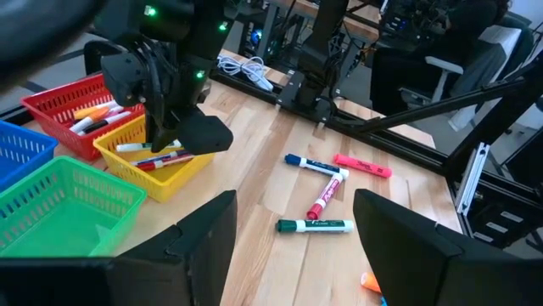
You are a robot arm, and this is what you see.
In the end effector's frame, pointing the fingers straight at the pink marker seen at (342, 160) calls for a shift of 4.8 inches to the right and 5.4 inches down.
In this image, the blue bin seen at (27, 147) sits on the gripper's left.
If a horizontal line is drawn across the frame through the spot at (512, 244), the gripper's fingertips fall above it.
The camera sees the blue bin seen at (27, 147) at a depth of 13.0 inches.
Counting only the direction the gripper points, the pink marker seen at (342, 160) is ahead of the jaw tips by 16.0 inches.
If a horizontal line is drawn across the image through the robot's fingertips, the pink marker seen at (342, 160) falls above it.
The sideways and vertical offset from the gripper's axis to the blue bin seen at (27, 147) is 12.1 inches to the left and 1.9 inches down.
